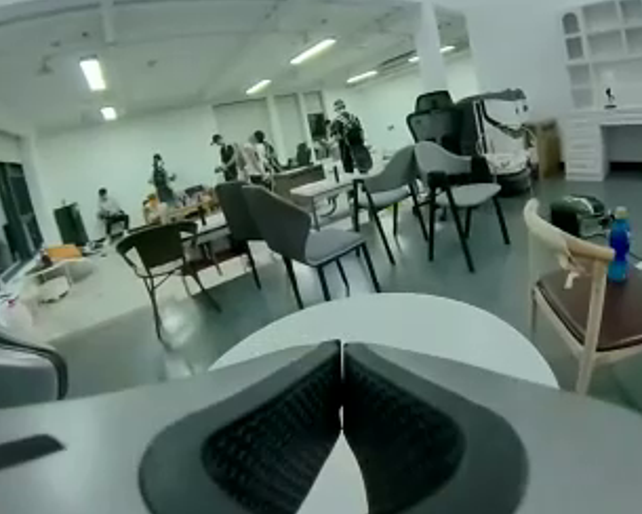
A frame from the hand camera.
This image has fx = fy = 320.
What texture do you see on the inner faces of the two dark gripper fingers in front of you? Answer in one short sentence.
They have a grid-like texture of small raised bumps.
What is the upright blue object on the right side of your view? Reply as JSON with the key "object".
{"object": "bottle"}
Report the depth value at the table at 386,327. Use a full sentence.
The range from the camera to the table at 386,327 is 0.5 m.
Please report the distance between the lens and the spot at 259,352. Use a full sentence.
The camera sees the spot at 259,352 at a depth of 0.6 m.
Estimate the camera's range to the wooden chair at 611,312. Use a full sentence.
The camera depth at the wooden chair at 611,312 is 0.7 m.
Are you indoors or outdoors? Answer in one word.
Indoors
